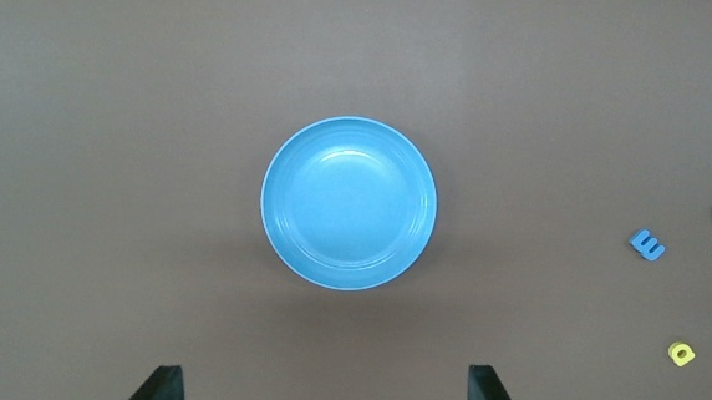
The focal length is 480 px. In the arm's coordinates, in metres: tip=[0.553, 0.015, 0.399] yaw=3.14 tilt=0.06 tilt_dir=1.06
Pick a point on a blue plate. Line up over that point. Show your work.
Blue plate: at (349, 203)
Going straight down, the gripper lands at: (358, 200)
Offset right in the image ~ -0.011 m
Offset up in the image ~ -0.004 m
Image right, in the arm's axes = (cos(yaw), sin(yaw)) = (cos(3.14), sin(3.14)) = (-1.000, 0.002)
Image up, in the arm's axes = (-sin(yaw), cos(yaw)) = (-0.002, -1.000)
Move = offset right * image right + offset up * image up = -0.011 * (-1.000, 0.002) + (-0.004) * (-0.002, -1.000) = (0.011, 0.004) m
New position = tip + move = (0.553, 0.015) + (0.011, 0.004) = (0.564, 0.019) m
Length of the move = sqrt(0.011**2 + 0.004**2) = 0.012 m
Lined up before moving (within 0.02 m)? 0.012 < 0.02, so yes
